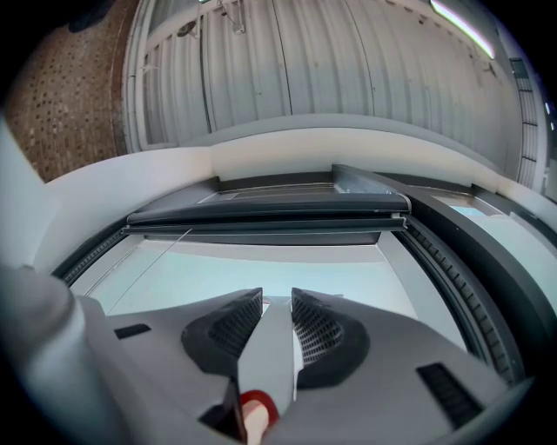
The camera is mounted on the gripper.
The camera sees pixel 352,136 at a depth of 28 in.
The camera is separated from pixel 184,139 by 44 in.
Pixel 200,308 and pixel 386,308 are 9 in apart.
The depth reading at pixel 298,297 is 4 in.
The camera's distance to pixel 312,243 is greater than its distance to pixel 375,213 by 3 in.
